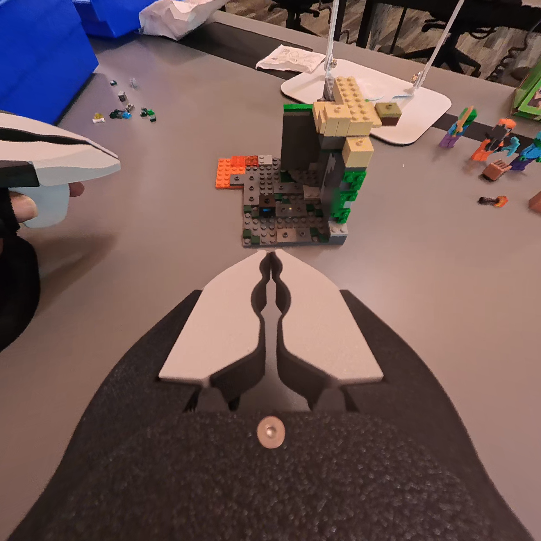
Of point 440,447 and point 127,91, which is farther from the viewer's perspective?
point 127,91

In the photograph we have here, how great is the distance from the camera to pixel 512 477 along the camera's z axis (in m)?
0.14

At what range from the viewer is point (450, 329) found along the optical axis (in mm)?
186

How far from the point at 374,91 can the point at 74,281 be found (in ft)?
1.48

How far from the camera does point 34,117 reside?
0.28 m

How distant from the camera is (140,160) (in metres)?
0.28

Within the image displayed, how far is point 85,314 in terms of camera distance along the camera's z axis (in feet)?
0.63

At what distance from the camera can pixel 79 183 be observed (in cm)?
18.7

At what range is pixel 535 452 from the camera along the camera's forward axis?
14.8 centimetres

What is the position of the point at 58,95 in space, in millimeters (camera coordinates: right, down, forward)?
(-284, -237, 313)

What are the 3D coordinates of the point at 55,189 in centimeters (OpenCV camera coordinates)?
(-14.3, -5.4, 15.6)

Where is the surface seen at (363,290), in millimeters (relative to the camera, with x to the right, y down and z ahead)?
(81, 17, 202)

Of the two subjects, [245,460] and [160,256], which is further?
[160,256]

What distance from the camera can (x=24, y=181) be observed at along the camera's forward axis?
5.26 inches

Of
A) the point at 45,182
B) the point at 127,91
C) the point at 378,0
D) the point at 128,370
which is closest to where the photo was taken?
the point at 128,370

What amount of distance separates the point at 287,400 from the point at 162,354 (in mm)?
120

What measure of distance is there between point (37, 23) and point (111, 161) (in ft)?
0.95

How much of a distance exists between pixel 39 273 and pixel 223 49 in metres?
0.50

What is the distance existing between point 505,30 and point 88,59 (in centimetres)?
405.5

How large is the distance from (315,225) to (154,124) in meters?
0.27

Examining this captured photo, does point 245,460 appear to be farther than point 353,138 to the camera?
No

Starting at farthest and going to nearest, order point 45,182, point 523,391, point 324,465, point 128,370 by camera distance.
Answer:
1. point 523,391
2. point 45,182
3. point 128,370
4. point 324,465

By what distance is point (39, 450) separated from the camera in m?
0.15
